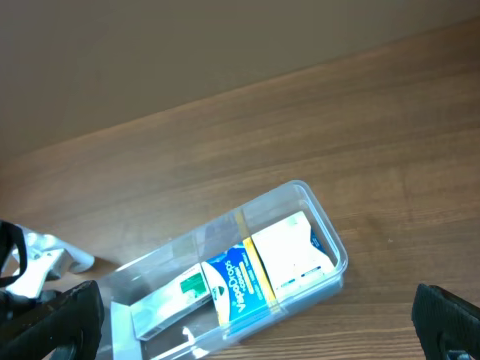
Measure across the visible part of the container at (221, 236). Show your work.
Physical span ≈ 15.5 cm
Edges: (186, 234), (239, 340)
Span in pixels = √((239 - 186)² + (340 - 234)²) = 119 px
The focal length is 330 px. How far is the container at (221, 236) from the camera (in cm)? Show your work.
Distance from the camera = focal length × physical span / span in pixels = 330 × 15.5 / 119 = 43.0 cm
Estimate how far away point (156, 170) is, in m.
0.65
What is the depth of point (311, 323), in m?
0.41
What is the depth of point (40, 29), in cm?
59.2
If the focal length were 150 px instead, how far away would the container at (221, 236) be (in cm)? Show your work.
Distance from the camera = focal length × physical span / span in pixels = 150 × 15.5 / 119 = 19.5 cm
